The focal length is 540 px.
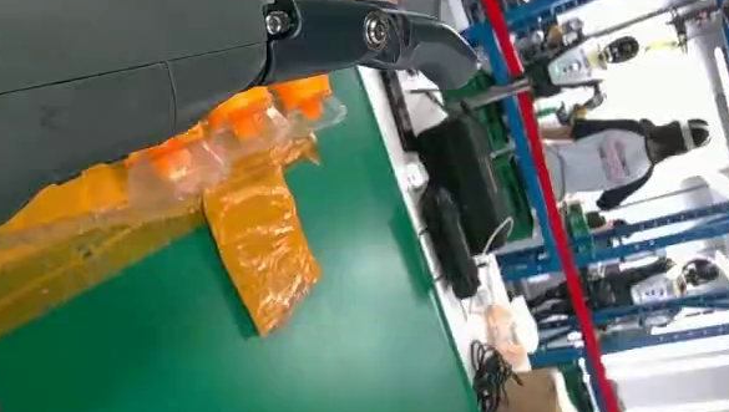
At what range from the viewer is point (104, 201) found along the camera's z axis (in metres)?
0.305

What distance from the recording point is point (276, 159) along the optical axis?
1.566 ft

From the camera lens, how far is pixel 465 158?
2.923 feet

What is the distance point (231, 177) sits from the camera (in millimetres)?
415

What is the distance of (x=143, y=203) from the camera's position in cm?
33.3
